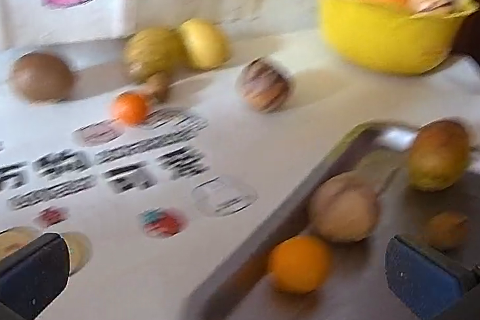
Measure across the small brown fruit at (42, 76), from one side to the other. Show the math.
Actual span ~ 4.6 cm
Edge pixels: (42, 52), (42, 102)
Apparent span = 102 - 52 = 50 px
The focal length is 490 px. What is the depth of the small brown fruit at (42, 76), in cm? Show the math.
Distance = focal length * actual span / apparent span = 490 * 4.6 / 50 = 45.1 cm
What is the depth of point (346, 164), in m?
0.398
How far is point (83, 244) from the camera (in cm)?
30.6
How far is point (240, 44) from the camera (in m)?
0.608
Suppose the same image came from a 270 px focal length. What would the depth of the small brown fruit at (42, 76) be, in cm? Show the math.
Distance = focal length * actual span / apparent span = 270 * 4.6 / 50 = 24.8 cm
